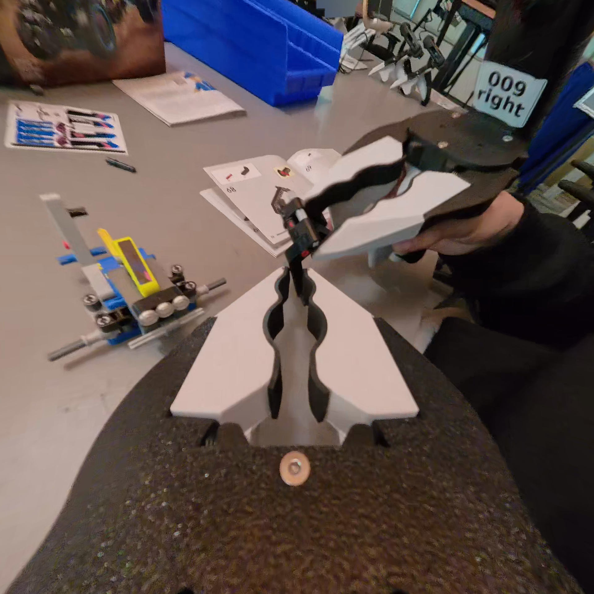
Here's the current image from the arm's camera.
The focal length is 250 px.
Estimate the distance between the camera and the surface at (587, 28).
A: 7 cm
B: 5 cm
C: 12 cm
C
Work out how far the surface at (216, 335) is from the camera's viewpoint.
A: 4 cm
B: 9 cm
B
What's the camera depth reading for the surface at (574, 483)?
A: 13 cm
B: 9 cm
A
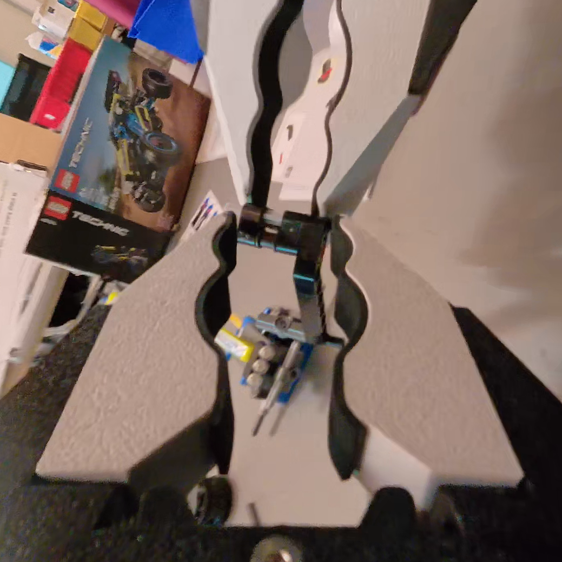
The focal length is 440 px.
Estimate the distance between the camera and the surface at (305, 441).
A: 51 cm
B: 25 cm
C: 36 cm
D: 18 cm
B
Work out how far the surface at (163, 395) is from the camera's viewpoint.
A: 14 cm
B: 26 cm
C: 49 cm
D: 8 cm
D
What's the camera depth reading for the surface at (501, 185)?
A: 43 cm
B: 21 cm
B
